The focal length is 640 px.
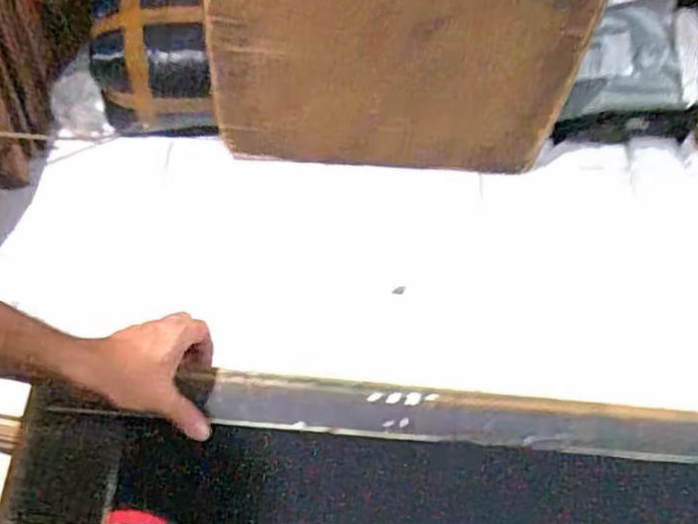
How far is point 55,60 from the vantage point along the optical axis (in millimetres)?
1606

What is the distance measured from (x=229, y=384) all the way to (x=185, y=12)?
1.190 m

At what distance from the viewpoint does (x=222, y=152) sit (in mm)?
1699

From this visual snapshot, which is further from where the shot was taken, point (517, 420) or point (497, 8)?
point (497, 8)

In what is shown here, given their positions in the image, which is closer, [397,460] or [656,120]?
[397,460]

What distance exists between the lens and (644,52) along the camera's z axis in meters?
1.613

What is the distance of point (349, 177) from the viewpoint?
1721mm

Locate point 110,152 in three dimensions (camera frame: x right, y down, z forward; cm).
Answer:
(-64.2, -28.6, 172.2)

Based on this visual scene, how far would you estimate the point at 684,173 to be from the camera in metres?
1.729

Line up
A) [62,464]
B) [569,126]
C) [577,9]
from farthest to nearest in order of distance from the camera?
[569,126] > [577,9] > [62,464]

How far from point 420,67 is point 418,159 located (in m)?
0.283

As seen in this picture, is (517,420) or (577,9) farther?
(577,9)

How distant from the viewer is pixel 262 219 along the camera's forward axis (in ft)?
5.944

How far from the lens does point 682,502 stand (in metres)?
0.554

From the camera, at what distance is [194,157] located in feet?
5.641

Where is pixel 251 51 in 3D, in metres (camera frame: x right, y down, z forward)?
(-0.219, -0.460, 1.455)

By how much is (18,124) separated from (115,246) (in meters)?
0.404

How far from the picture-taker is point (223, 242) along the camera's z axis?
1835mm

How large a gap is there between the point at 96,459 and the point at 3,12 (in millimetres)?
1327

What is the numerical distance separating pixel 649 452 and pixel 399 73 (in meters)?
1.127

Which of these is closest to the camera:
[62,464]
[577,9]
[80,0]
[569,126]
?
[62,464]

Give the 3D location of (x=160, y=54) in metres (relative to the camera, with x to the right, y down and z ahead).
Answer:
(-0.448, -0.484, 1.544)

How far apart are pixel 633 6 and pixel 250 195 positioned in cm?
110.3
